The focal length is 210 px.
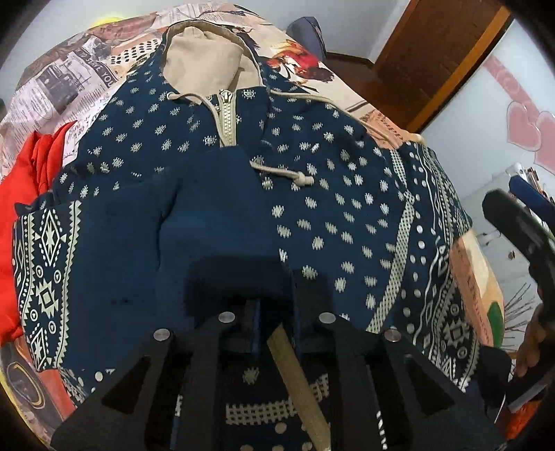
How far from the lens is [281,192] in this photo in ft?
0.594

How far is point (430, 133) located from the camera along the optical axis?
84.4 cm

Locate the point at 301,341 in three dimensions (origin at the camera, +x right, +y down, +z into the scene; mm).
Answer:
(9, 43, 69)

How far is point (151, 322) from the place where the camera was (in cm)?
10.4

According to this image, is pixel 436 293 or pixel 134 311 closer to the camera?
pixel 134 311

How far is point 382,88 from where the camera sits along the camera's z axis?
1406mm

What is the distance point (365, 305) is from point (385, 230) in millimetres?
88

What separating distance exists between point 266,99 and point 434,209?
23.0 cm

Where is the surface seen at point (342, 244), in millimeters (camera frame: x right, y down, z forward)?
(55, 17, 177)

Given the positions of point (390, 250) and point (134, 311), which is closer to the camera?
point (134, 311)

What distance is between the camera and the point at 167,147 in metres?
0.160

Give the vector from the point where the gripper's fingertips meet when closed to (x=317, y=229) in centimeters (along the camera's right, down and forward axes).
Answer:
(3.3, -3.0, 4.6)

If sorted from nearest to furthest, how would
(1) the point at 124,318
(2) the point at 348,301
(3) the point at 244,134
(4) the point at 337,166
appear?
(1) the point at 124,318
(2) the point at 348,301
(3) the point at 244,134
(4) the point at 337,166

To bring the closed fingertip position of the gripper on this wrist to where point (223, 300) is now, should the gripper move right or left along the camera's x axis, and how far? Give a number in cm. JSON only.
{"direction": "left", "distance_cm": 2.8}

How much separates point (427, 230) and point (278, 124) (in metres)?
0.205

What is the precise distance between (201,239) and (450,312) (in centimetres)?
24.9

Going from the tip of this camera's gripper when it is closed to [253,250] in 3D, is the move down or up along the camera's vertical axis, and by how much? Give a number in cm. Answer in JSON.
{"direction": "up", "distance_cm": 2.0}

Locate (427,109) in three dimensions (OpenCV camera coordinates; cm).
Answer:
(76.0, -58.6, 76.7)

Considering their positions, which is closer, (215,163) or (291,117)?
(215,163)

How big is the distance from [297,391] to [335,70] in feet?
5.963

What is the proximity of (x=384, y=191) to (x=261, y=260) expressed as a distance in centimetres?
16.8

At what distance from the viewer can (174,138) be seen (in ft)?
0.535

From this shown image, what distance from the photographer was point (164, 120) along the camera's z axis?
0.539ft

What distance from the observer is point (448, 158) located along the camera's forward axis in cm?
78.5

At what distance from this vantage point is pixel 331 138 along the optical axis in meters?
0.200

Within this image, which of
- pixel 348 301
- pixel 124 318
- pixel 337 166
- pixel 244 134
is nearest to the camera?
pixel 124 318

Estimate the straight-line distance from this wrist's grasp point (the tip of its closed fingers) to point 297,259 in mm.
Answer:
33
